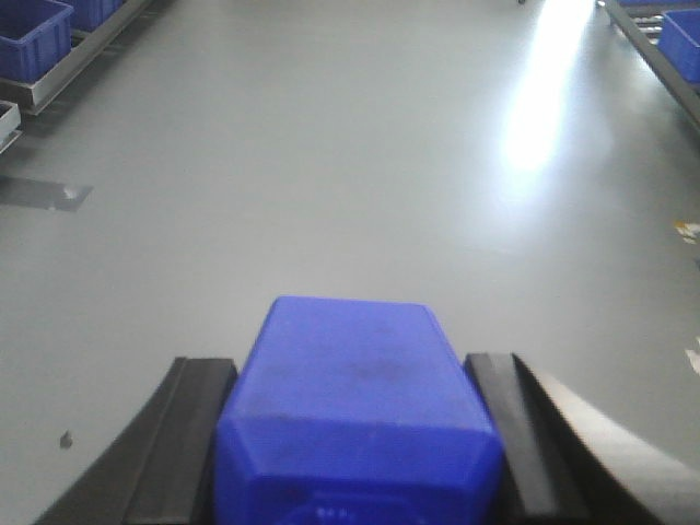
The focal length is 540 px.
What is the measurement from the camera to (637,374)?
1.340m

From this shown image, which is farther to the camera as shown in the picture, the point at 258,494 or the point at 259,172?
the point at 259,172

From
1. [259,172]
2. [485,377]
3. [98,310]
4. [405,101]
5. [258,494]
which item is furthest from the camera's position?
[405,101]

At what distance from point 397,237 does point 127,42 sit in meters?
1.798

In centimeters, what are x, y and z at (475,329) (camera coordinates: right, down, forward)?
(32.8, 22.3, 141.6)

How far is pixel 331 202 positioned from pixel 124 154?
0.754 metres

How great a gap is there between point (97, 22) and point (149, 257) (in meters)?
1.167

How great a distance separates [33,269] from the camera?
1.463m

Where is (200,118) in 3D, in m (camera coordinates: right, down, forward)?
(-0.577, -0.489, 2.108)

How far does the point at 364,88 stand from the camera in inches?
94.71

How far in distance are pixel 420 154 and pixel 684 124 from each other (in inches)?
47.57

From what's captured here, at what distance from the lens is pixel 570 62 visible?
9.032 ft

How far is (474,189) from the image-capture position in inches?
74.05

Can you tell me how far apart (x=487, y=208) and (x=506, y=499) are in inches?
70.38

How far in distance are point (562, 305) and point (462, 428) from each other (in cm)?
153.2

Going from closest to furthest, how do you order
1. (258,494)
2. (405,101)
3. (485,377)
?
(258,494), (485,377), (405,101)

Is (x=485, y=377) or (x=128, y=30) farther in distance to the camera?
(x=128, y=30)

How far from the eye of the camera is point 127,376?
1240mm

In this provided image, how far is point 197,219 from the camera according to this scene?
1.660 meters

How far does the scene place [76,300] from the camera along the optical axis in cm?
139.3

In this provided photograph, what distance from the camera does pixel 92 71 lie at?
7.692 feet

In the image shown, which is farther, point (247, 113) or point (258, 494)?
point (247, 113)

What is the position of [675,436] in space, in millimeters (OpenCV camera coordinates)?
(728, 430, 1219)
